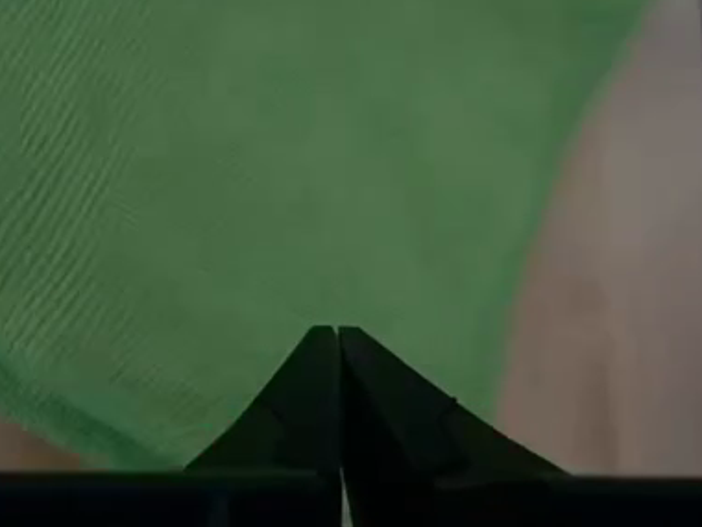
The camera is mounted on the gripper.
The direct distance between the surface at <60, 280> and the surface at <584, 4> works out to 0.17 m.
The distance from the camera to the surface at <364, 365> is 0.09 m.
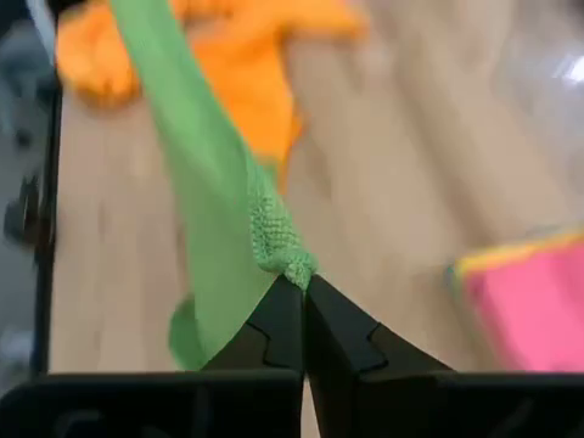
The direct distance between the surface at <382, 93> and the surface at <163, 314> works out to 0.38 m.
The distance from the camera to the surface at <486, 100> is 0.50 m.
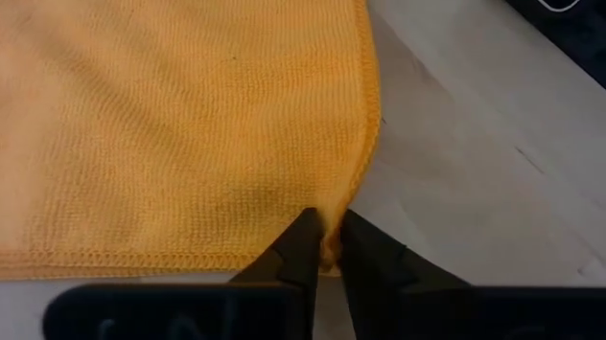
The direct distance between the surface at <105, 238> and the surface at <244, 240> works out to 0.05 m.
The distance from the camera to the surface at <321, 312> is 0.11 m.
